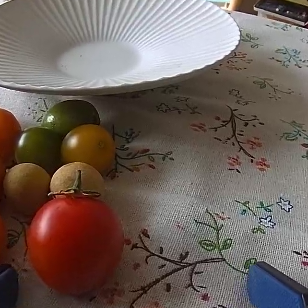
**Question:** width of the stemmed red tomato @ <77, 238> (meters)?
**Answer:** 0.039

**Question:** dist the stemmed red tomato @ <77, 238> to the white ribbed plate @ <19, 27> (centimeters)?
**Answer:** 22.4

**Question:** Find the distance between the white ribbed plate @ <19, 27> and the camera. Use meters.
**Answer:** 0.274

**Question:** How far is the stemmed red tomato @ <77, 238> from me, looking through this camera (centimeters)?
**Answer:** 12.9

